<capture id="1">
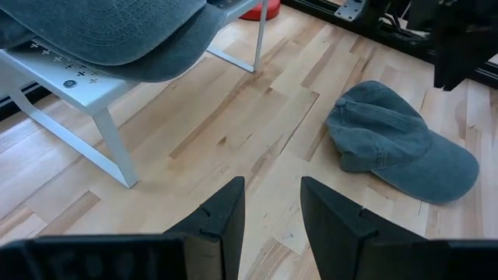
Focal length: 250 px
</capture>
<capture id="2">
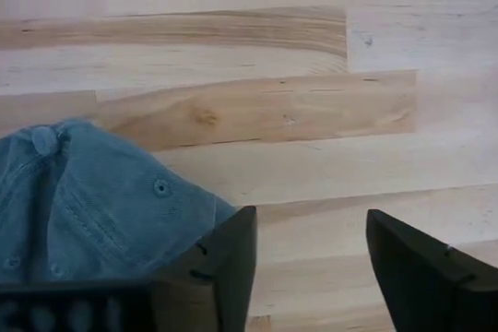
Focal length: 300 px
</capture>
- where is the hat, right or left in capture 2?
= left
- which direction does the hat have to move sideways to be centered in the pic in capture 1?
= left
